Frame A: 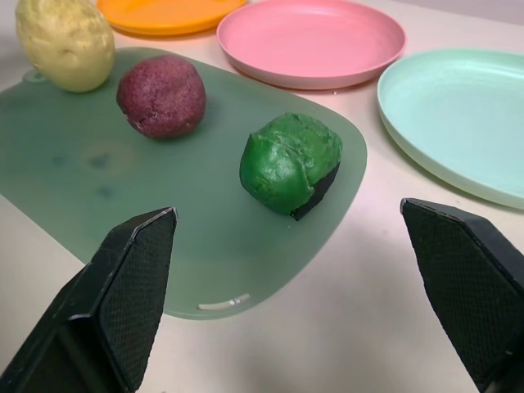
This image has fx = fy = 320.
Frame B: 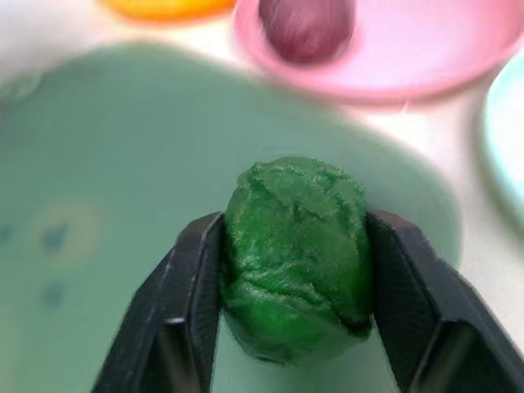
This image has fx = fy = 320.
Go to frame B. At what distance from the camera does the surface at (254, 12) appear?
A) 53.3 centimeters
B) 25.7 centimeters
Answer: B
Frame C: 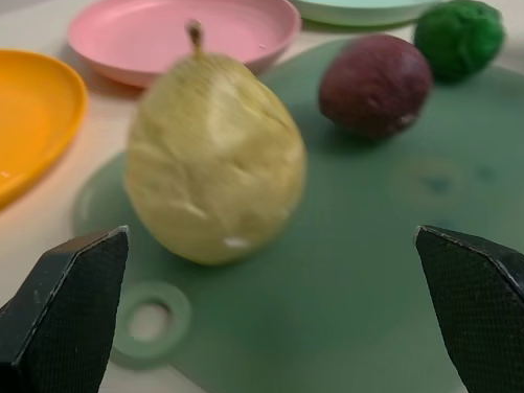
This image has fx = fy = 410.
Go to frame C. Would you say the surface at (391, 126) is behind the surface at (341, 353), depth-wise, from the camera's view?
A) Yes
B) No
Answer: A
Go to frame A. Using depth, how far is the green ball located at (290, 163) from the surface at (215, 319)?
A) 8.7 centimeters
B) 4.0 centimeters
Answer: A
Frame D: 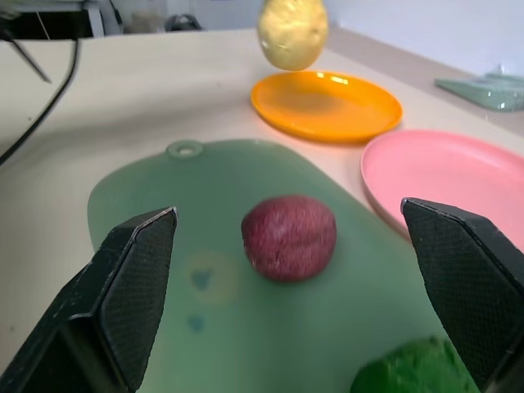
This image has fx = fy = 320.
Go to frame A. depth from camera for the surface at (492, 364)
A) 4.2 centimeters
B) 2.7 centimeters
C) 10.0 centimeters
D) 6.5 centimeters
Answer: D
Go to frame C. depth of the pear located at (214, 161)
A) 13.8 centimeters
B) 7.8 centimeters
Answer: A
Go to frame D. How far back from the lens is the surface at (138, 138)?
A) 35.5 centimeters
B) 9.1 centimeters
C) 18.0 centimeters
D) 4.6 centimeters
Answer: A
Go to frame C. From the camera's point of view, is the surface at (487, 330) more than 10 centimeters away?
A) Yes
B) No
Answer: B
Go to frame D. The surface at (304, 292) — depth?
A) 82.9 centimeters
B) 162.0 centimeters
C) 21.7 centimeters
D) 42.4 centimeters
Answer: C
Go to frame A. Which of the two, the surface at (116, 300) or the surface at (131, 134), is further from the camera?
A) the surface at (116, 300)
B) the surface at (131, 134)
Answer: B
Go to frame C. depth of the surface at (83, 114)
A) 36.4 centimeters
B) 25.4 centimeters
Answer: B
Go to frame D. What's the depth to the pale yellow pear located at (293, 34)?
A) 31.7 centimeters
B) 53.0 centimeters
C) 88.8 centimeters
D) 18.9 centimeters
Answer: A
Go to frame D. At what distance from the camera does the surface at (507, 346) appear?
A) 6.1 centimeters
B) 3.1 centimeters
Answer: A
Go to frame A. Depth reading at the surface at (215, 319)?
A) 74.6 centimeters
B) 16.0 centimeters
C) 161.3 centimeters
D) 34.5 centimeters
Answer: B
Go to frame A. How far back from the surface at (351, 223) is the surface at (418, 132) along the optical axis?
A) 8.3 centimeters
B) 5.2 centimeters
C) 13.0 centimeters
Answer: B
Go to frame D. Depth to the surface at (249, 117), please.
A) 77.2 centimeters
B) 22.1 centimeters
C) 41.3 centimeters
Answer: C
